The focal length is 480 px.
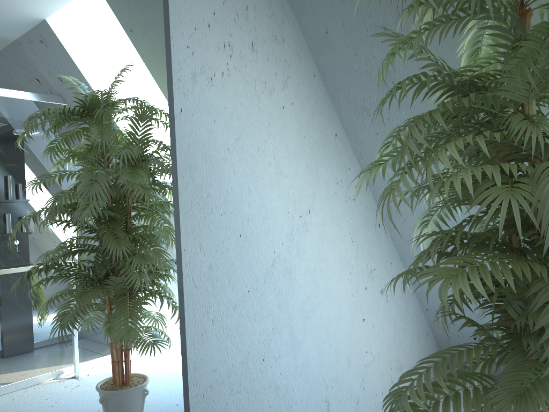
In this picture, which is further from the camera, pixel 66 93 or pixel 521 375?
pixel 66 93

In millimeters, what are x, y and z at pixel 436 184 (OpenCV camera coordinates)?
(340, -45, 1000)

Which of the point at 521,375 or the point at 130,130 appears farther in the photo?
the point at 130,130

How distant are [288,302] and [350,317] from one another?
1.70 ft

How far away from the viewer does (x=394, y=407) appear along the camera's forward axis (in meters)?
1.07

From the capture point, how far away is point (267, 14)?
2040mm

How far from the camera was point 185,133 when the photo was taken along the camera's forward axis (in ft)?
5.52

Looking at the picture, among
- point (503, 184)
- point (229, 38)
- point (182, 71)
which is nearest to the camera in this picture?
point (503, 184)

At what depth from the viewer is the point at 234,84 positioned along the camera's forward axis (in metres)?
1.88

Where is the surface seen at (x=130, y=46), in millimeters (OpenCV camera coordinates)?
(-469, -518, 1549)

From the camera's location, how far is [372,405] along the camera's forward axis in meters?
2.56

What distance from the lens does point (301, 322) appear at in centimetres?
213

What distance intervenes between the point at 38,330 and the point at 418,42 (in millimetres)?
1309

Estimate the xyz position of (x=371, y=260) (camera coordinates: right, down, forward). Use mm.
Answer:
(531, 302, 2609)

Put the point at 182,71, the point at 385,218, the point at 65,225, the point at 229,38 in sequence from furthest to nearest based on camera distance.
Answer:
the point at 385,218 > the point at 229,38 > the point at 182,71 > the point at 65,225

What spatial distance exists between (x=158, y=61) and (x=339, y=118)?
1082 mm

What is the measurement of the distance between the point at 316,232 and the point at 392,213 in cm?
63

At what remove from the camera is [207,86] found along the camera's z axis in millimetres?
1769

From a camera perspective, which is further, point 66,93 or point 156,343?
point 156,343

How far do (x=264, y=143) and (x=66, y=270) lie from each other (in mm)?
954

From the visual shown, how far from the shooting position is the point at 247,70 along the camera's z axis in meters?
1.93

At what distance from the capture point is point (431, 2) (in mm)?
941

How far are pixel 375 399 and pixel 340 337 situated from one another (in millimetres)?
510
